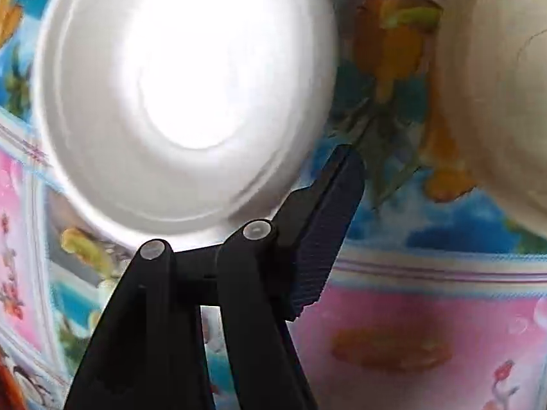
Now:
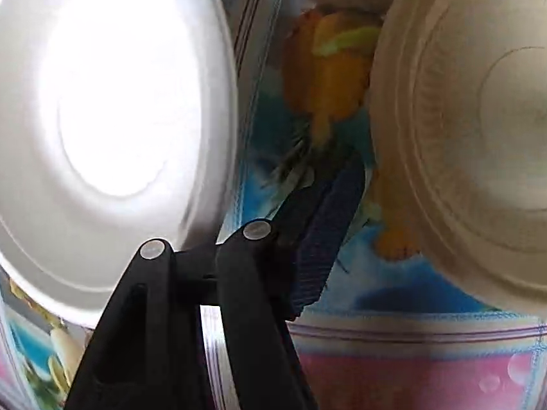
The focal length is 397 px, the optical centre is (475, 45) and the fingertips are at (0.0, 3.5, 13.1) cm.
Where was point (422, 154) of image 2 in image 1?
[469, 111]
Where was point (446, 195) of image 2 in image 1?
[490, 145]
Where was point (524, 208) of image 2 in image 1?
out of view
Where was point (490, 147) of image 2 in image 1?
[526, 108]
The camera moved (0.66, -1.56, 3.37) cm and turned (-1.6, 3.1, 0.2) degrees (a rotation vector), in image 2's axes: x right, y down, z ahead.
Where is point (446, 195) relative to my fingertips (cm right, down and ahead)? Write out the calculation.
Match in image 1: (490, 145)
Lens distortion: too large to triangulate
Depth ≈ 13.6 cm
Right of the camera ≈ -1.1 cm
Down from the camera ≈ 5.4 cm
From the fingertips = (right, down, depth) − fingertips = (-1.1, 5.4, 13.6) − (0.0, 3.5, 13.1) = (-1.1, 1.9, 0.5) cm
Is that point where the fingertips would close? no
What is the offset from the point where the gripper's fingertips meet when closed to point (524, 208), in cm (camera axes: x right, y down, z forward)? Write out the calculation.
Match in image 1: out of view, so can't triangulate
Depth ≈ 14.8 cm
Right of the camera ≈ 1.9 cm
Down from the camera ≈ 6.5 cm
From the fingertips = (right, down, depth) − fingertips = (1.9, 6.5, 14.8) − (0.0, 3.5, 13.1) = (1.9, 3.0, 1.7) cm
Is that point where the fingertips would close? no
